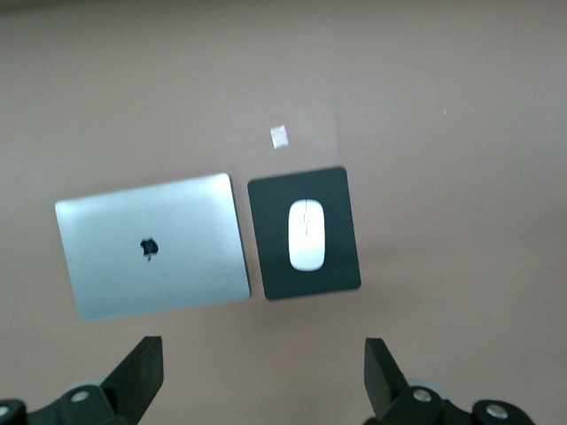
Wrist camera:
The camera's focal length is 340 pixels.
| lateral correction for the white mouse | right |
| vertical aim offset for the white mouse, gripper frame | 1.4 cm up |
